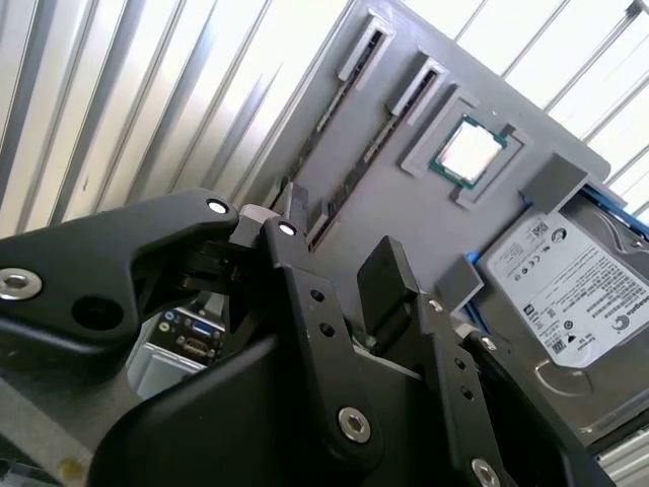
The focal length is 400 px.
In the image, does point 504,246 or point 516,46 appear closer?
point 516,46

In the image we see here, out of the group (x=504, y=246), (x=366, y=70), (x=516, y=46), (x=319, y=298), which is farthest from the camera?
(x=504, y=246)

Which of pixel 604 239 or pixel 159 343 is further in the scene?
pixel 159 343

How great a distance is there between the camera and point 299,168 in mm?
262

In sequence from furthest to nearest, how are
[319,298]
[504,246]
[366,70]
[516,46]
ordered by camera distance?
[504,246] > [516,46] > [366,70] > [319,298]

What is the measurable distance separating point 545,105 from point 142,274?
0.27 m

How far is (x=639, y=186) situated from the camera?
0.934ft

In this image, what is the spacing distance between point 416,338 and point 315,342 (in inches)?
1.69

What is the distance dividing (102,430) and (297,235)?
68mm

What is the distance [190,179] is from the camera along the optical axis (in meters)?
0.27

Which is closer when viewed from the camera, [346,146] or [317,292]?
[317,292]

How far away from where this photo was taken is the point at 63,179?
0.27 meters

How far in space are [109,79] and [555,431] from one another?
27.5cm

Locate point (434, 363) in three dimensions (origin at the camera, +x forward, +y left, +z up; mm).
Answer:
(92, -26, -28)

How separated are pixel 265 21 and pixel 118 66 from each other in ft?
0.30

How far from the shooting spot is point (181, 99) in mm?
247

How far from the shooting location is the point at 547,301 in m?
0.23

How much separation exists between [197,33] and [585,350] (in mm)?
271

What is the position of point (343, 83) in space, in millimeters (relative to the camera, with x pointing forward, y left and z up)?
(235, -12, 93)

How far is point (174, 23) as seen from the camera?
226 millimetres

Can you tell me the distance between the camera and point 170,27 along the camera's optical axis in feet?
0.74

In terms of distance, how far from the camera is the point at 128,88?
24.3 centimetres

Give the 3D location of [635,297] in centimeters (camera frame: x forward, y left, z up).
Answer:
(19.2, -15.1, -2.7)
